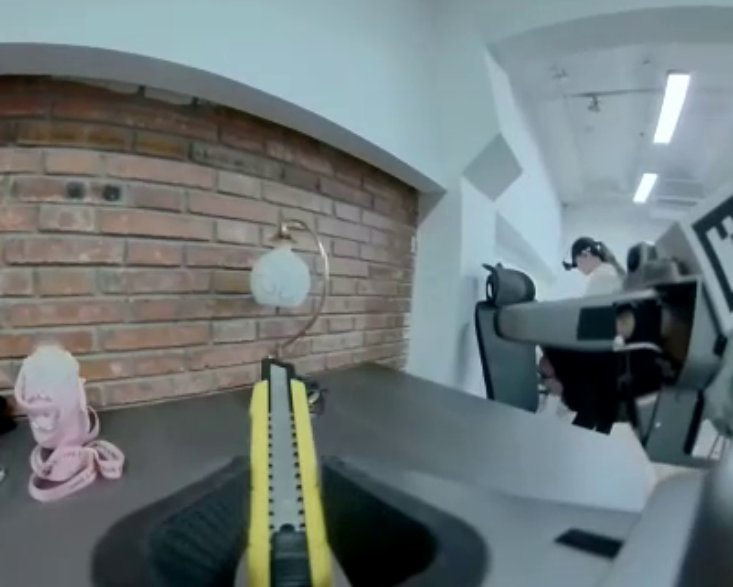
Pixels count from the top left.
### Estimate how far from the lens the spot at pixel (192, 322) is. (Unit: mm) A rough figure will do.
around 505 mm

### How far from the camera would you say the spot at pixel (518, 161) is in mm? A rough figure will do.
around 1153 mm

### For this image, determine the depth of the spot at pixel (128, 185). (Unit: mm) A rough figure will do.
around 389 mm

